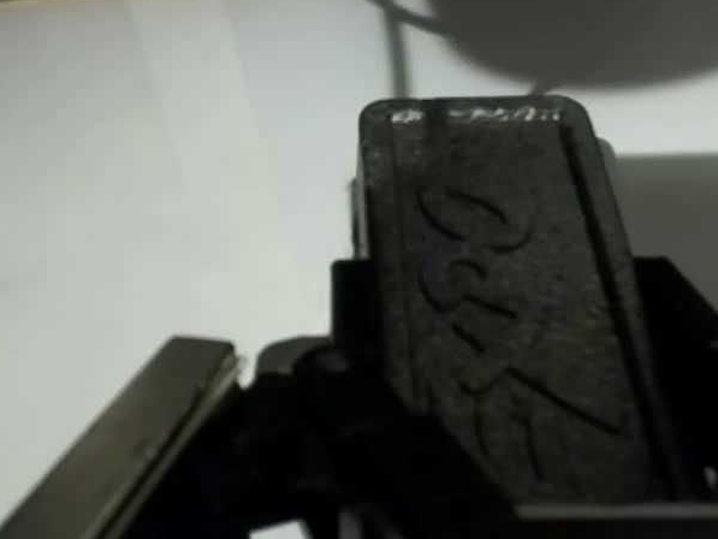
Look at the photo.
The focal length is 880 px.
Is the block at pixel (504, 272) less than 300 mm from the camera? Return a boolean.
true
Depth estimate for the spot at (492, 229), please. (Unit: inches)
about 6.3 in
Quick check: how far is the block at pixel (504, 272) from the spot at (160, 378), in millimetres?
about 64 mm
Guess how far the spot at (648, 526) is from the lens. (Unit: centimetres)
about 9.7 cm
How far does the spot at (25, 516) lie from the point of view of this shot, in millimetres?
about 95 mm
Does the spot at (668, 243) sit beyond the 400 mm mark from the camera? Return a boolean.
false
